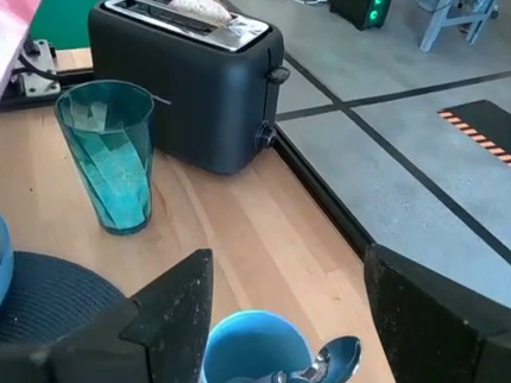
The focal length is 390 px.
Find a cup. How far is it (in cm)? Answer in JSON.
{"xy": [102, 110], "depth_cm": 39.8}
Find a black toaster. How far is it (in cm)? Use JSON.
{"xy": [208, 69], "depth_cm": 42.5}
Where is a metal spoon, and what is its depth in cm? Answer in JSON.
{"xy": [327, 374], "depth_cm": 23.6}
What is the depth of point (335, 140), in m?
2.050
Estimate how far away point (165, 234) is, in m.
0.458
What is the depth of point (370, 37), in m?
3.078
